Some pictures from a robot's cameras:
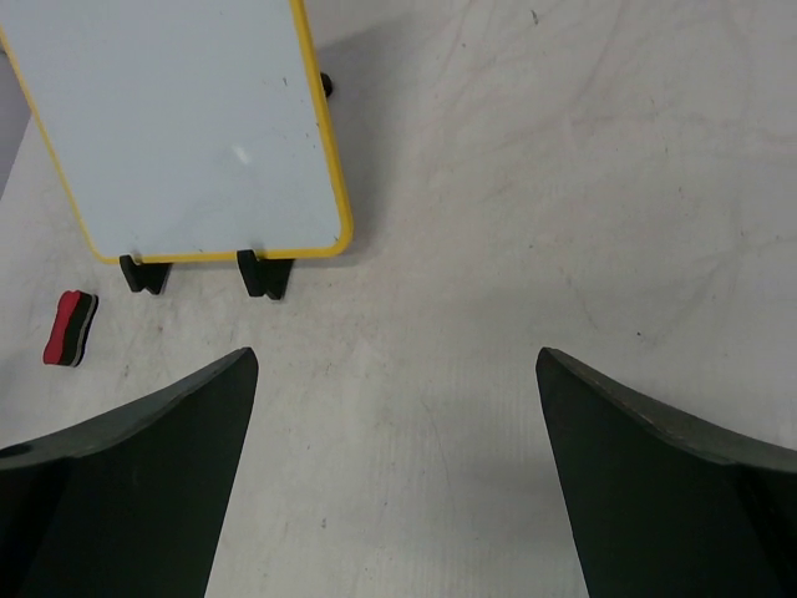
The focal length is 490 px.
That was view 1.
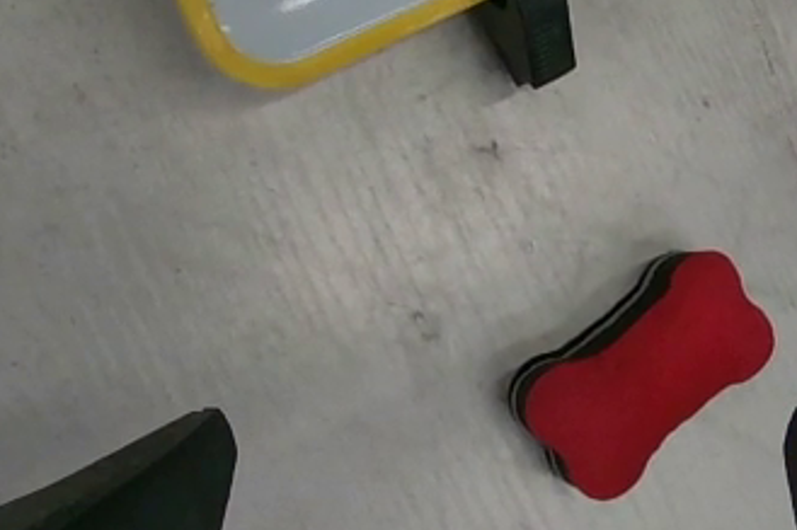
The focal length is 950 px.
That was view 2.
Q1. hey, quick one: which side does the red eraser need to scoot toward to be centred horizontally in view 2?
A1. Left.

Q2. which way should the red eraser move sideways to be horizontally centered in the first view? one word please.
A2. Right.

